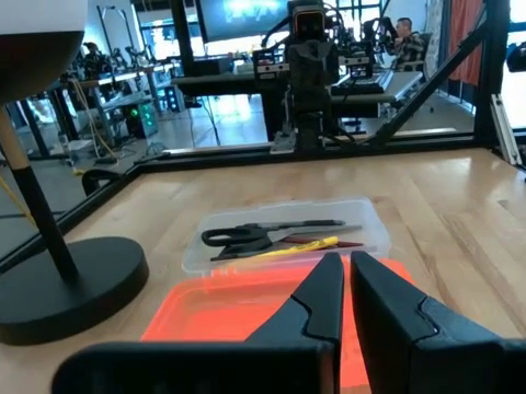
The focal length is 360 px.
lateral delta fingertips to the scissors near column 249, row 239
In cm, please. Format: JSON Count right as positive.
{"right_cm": -8.5}

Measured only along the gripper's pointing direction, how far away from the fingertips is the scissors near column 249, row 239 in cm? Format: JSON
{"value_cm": 29.3}

